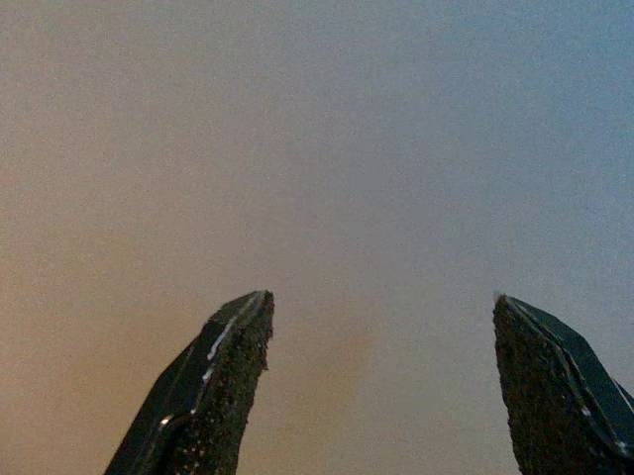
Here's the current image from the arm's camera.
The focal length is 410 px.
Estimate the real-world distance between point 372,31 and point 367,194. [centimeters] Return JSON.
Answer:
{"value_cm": 6.0}
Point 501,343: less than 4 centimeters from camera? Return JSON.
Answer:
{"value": false}
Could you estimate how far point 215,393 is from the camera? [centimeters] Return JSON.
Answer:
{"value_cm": 7.7}
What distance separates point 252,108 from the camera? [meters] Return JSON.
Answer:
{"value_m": 0.156}
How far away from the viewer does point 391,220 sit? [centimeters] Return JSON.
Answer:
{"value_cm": 15.6}
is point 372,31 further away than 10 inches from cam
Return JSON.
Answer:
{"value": false}
